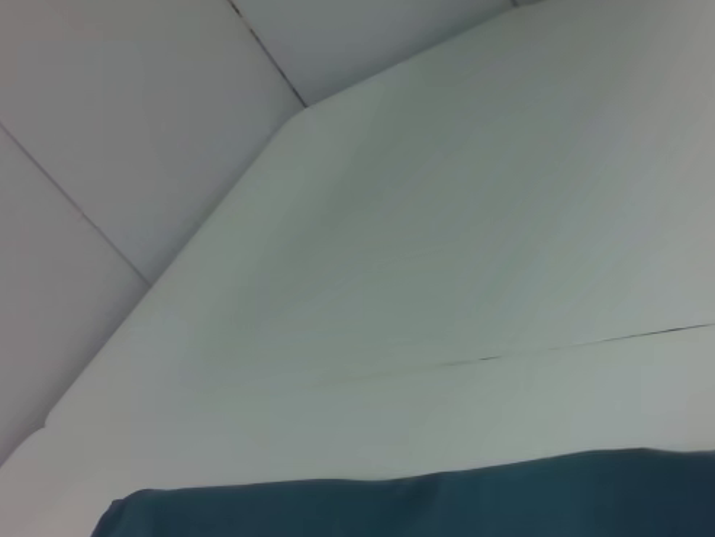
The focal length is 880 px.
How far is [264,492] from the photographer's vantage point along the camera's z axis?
1.786ft

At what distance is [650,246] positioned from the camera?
501 millimetres

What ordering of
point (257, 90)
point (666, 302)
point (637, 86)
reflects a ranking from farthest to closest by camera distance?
point (257, 90) > point (637, 86) > point (666, 302)

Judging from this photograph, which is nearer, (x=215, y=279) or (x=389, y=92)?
(x=215, y=279)

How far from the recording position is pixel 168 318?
0.920m

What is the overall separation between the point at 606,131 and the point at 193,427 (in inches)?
15.10

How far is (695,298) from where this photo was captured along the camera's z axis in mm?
442

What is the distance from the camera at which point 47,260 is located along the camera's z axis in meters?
0.969

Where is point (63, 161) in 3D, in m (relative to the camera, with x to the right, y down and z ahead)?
(-0.328, -0.118, 0.996)

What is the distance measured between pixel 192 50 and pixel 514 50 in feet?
1.439

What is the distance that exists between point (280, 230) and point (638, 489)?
59.6 cm

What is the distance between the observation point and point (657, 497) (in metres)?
0.359

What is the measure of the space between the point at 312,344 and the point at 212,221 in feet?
1.537

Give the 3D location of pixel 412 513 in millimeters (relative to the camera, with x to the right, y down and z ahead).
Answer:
(28, 125, 445)

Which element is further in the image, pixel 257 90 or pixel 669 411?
pixel 257 90

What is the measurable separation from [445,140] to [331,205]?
135 mm

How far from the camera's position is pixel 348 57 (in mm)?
1151

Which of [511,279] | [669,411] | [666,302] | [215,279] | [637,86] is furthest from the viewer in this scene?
[215,279]

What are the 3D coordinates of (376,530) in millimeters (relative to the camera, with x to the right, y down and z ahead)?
(10, 136, 452)

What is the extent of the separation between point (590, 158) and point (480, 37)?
0.416 meters

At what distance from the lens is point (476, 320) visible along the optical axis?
551mm

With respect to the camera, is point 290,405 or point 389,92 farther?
point 389,92

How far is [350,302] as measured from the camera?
0.684 m
